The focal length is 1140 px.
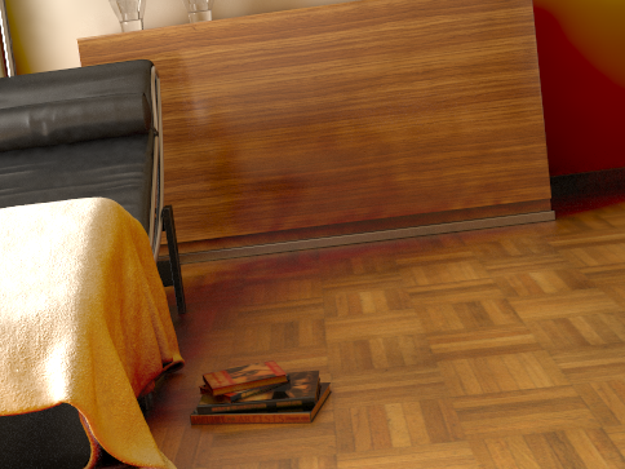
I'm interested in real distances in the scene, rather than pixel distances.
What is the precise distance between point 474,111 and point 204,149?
1.01 meters

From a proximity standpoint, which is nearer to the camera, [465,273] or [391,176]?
[465,273]

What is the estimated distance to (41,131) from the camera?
3.47 m

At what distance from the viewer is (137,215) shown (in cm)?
326

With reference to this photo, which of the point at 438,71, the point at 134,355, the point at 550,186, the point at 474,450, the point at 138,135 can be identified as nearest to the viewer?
the point at 474,450

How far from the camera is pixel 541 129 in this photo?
4.25 m

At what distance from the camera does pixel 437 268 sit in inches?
149

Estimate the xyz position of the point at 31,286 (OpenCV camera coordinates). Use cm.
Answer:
(-57, 11, 229)

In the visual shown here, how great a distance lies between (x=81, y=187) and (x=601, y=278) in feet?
5.10

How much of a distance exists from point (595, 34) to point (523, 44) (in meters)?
0.58

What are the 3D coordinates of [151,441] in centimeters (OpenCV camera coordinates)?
(-33, 42, 231)

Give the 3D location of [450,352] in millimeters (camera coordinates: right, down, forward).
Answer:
(338, 289, 2884)

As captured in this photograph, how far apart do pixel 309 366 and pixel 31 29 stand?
236cm

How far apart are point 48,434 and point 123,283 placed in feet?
1.29

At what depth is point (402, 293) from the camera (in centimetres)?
351

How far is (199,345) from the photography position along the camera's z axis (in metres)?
3.19

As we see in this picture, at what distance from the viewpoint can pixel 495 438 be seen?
7.55 ft

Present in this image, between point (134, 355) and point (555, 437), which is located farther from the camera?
point (134, 355)

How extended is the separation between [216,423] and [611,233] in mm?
1946

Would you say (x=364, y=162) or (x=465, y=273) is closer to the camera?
(x=465, y=273)

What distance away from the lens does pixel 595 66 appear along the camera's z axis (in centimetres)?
465

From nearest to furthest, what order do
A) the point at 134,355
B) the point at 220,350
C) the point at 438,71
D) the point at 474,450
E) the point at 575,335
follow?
1. the point at 474,450
2. the point at 134,355
3. the point at 575,335
4. the point at 220,350
5. the point at 438,71

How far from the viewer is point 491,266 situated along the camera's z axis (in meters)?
3.72
